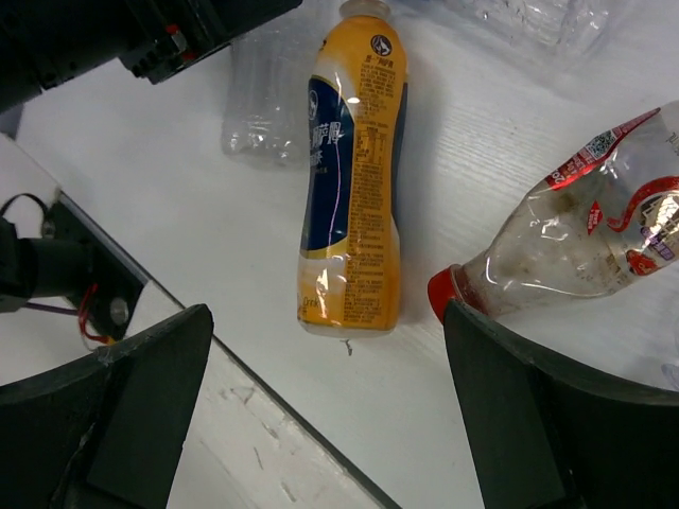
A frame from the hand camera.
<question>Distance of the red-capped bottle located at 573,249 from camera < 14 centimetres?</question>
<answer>no</answer>
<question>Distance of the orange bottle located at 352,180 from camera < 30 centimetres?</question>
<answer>yes</answer>
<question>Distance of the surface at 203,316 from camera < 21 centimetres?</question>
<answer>yes</answer>
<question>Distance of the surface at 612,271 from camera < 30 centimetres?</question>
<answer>yes</answer>
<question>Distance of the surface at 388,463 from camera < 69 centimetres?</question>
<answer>yes</answer>
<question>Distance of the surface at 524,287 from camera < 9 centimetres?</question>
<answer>no</answer>
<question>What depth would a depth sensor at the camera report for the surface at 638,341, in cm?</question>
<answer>21.2 centimetres</answer>
